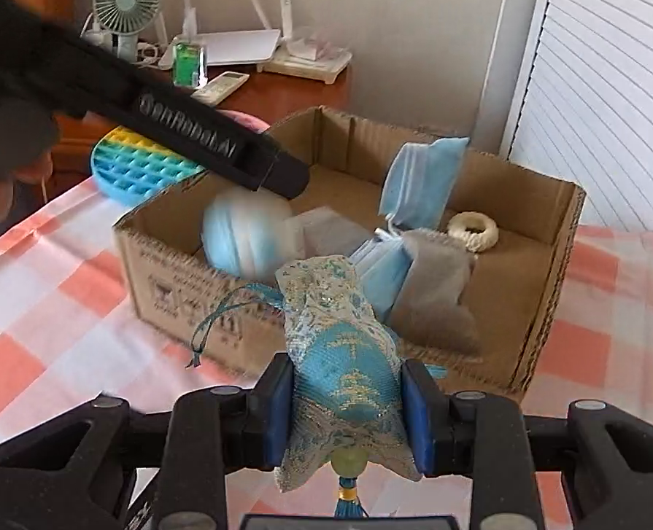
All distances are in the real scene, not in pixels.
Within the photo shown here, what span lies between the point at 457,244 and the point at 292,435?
0.27m

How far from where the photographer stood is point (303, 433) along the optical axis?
4.72 inches

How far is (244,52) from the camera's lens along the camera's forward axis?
0.88 metres

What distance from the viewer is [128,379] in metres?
0.33

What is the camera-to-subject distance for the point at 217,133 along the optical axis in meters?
0.18

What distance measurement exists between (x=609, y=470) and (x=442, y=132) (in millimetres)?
1104

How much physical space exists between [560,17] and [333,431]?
89.2 cm

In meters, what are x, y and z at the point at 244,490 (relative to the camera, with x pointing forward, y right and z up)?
(0.263, -0.043, -0.117)

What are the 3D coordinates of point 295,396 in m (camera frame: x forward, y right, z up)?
(0.125, -0.007, -0.031)

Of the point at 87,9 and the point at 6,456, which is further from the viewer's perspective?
the point at 87,9

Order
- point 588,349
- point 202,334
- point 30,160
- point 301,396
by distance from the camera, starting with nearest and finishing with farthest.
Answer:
point 301,396 < point 30,160 < point 202,334 < point 588,349

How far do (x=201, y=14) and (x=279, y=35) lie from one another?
0.610 ft

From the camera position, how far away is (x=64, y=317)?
362 millimetres

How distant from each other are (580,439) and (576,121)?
30.13 inches

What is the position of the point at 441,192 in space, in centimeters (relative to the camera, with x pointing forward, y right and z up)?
(41.2, 8.9, 5.6)

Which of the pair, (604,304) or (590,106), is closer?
(604,304)

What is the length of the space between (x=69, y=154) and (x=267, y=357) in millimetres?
545

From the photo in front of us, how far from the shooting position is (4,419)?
0.29 metres

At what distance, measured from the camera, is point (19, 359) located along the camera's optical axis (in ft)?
1.07

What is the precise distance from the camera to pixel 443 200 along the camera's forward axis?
419 mm

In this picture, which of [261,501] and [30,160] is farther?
[261,501]

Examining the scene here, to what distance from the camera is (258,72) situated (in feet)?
2.92

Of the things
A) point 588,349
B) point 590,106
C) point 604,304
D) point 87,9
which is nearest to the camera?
point 588,349
